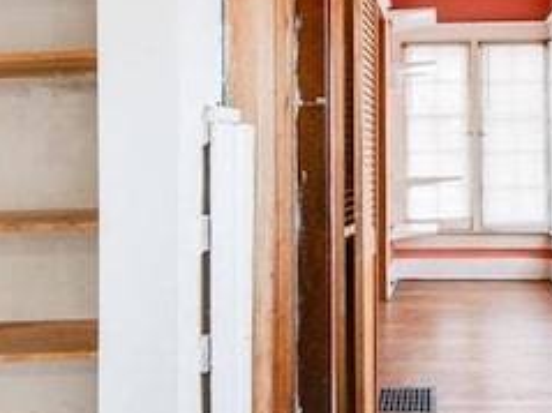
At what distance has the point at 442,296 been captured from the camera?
19.2 ft

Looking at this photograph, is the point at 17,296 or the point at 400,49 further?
the point at 400,49

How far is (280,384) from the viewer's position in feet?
6.76

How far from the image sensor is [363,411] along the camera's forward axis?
7.84 feet

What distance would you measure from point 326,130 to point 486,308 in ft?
11.8

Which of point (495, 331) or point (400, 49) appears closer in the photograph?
point (495, 331)

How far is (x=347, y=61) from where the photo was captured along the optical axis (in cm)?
237

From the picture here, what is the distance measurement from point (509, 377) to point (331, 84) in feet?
7.25

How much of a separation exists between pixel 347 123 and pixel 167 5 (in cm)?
109

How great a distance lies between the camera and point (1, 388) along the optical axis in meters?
2.14

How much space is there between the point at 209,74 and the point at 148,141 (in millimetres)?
238

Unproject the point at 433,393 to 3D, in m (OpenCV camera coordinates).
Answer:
(0.80, 0.94, 3.48)

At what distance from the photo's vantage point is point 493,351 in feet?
13.6

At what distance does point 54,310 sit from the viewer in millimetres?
2080

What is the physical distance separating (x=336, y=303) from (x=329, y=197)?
0.34 metres

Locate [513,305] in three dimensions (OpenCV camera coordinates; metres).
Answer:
(1.90, 0.80, 5.38)

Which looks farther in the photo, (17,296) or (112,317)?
(17,296)

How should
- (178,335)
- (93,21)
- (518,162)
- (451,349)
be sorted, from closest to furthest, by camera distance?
(178,335), (93,21), (451,349), (518,162)

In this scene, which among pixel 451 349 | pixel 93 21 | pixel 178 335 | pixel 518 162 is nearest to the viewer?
pixel 178 335

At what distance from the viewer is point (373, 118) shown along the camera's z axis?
3.00 m

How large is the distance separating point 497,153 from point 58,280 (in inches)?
206

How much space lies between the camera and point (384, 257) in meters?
4.25

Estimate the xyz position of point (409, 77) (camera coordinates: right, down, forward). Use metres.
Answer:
(1.30, -1.24, 6.59)
